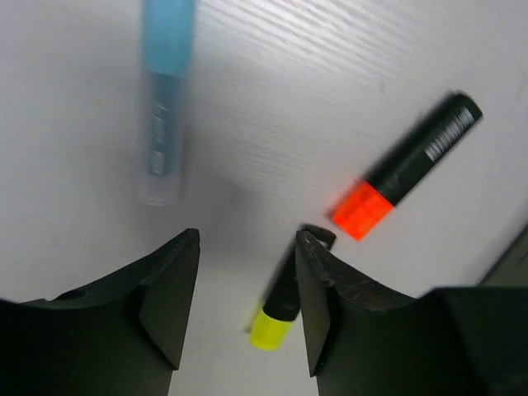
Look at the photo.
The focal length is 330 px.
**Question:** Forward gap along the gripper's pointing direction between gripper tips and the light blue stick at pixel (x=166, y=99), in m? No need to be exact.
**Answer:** 0.07 m.

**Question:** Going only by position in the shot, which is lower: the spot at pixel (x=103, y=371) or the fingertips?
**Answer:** The spot at pixel (x=103, y=371).

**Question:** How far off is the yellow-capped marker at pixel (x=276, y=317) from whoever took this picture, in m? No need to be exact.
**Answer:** 0.23 m.

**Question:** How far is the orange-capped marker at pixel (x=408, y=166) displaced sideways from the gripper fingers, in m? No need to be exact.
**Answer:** Right by 0.09 m.

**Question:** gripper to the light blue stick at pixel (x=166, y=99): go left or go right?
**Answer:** Left.

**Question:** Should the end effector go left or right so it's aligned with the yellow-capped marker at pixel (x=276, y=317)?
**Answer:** Right.

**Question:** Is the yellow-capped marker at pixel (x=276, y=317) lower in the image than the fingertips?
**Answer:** Yes.

